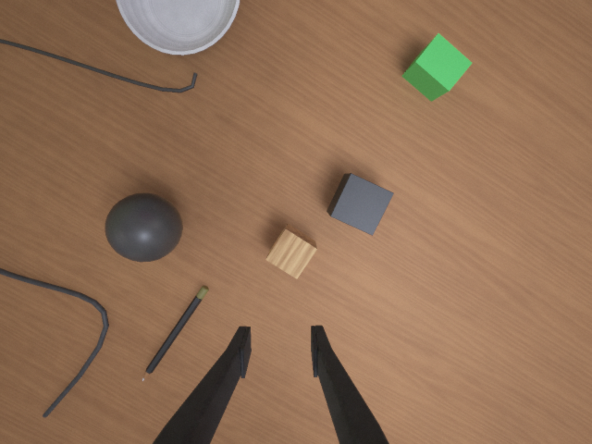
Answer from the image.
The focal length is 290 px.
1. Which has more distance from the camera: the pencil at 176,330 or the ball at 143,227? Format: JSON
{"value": "pencil"}
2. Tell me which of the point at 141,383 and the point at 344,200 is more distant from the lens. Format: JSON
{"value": "point at 141,383"}
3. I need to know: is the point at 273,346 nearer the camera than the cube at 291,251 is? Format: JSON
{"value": false}
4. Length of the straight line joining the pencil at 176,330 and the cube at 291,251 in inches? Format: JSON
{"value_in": 6.5}
